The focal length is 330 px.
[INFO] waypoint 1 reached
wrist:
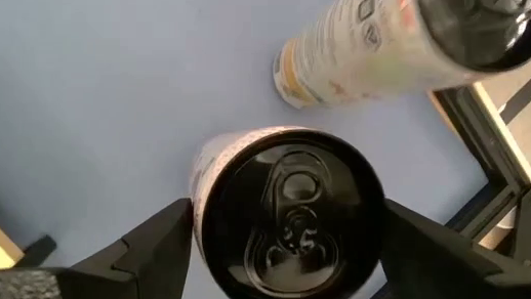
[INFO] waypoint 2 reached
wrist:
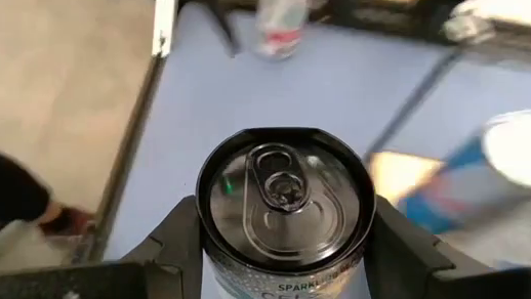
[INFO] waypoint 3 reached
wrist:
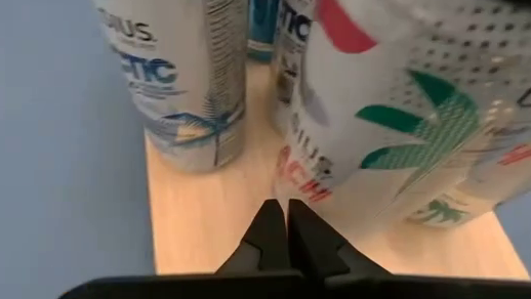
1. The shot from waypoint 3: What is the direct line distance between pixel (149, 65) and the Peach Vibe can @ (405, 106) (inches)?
3.5
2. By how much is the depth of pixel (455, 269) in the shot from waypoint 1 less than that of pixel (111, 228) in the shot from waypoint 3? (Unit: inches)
6.0
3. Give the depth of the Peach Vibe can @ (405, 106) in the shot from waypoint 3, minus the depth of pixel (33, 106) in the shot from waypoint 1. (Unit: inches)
-4.8
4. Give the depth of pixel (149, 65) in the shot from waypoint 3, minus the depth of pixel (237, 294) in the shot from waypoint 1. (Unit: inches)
1.2
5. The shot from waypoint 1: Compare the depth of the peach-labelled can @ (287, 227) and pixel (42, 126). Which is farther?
pixel (42, 126)
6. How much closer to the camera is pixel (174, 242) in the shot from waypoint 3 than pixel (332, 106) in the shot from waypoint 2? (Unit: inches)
10.3
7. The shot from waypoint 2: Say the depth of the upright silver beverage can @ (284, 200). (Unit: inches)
3.9
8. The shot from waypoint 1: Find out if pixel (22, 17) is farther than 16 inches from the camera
No
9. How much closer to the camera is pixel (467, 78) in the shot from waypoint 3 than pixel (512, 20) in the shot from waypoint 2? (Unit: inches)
19.0
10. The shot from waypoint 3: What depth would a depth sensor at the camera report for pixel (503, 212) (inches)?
9.6
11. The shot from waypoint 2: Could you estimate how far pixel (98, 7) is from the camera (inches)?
58.5
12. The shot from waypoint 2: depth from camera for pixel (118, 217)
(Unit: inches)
12.6
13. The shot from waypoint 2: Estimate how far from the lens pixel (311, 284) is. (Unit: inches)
3.6
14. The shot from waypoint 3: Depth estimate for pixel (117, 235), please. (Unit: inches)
8.7
